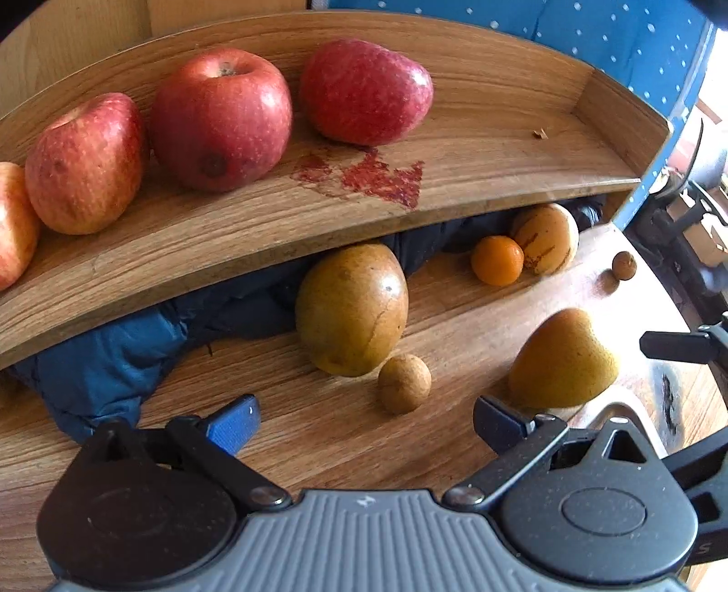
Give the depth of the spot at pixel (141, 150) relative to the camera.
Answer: Estimated at 108 millimeters.
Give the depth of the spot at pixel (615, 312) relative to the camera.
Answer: Estimated at 221 millimeters.
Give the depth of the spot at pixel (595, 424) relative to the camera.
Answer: Estimated at 162 millimeters.
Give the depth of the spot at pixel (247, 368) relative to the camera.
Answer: Estimated at 168 millimeters.
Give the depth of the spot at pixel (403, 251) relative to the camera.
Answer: Estimated at 184 millimeters.
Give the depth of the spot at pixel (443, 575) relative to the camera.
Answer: Estimated at 40 millimeters.
